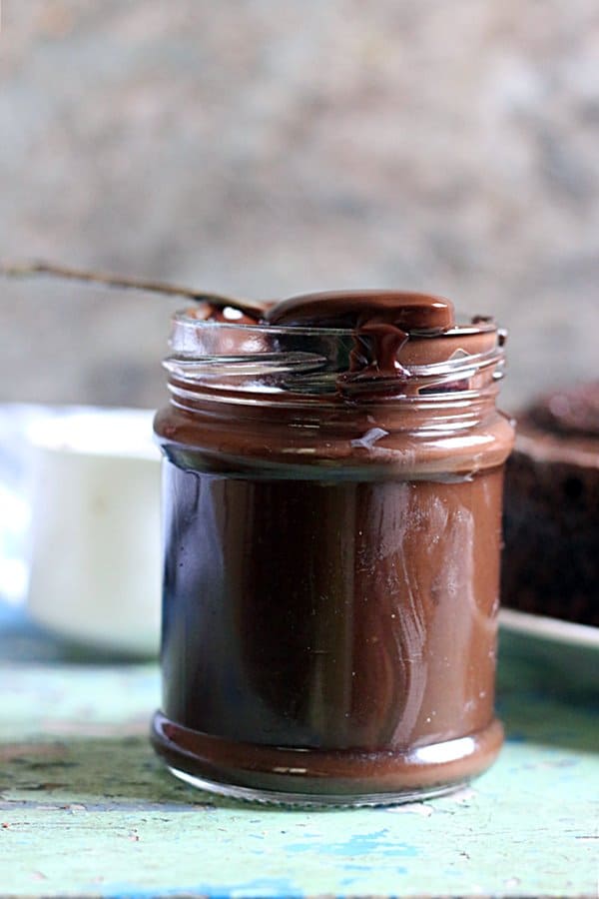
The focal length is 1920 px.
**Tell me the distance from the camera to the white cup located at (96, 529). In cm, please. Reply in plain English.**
Close to 50.3 centimetres.

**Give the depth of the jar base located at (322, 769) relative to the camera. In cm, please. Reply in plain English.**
39.4 centimetres or so.

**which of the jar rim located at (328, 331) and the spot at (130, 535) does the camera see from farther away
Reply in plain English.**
The spot at (130, 535) is farther.

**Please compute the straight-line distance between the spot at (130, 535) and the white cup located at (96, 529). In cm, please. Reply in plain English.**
Estimated: 0.9 centimetres.

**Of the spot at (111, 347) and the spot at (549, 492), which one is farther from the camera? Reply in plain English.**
The spot at (111, 347) is further.

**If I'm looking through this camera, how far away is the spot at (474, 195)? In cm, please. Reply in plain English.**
The depth is 64.2 centimetres.

